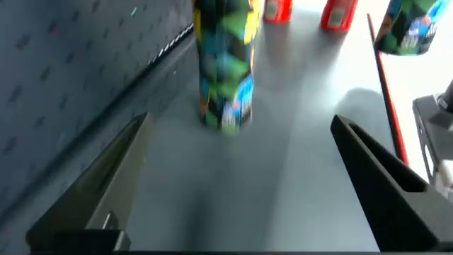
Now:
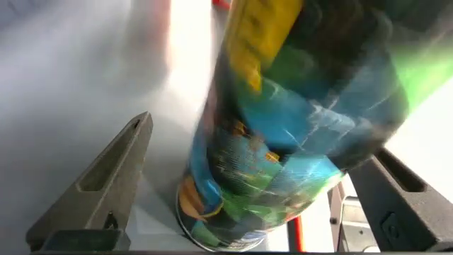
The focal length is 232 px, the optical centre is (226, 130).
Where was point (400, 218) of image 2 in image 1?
on the gripper
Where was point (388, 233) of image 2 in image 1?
on the gripper
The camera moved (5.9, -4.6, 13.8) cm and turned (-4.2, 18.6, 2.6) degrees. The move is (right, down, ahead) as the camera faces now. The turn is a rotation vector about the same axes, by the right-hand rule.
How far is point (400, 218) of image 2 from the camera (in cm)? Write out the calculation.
Same point in image 1: it moves with the camera, so can't triangulate
Depth ≈ 7.6 cm
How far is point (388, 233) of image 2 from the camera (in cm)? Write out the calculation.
Same point in image 1: it moves with the camera, so can't triangulate
Depth ≈ 8.2 cm
